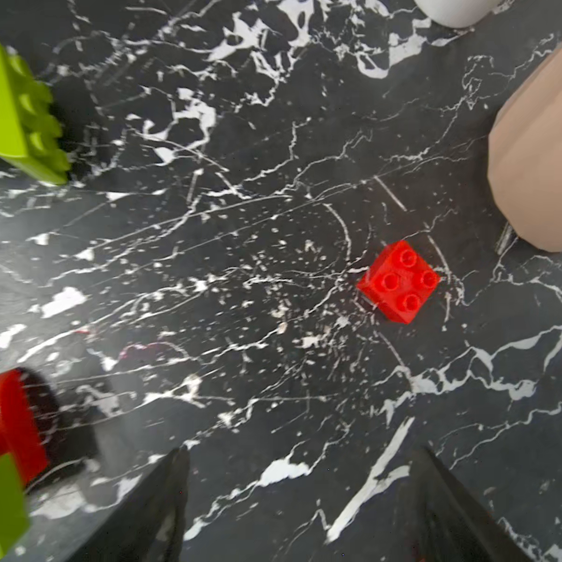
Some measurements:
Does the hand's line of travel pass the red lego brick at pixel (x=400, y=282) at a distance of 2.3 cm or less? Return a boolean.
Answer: False
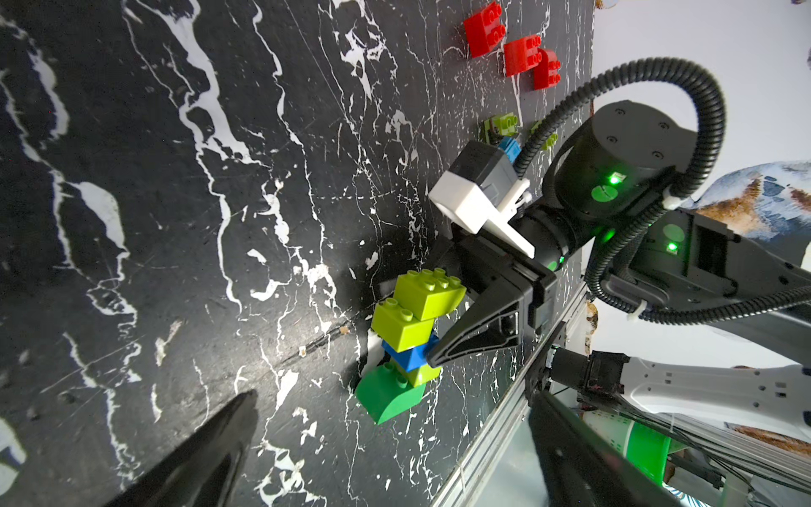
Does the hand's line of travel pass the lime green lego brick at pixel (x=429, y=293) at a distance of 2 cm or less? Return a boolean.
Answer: False
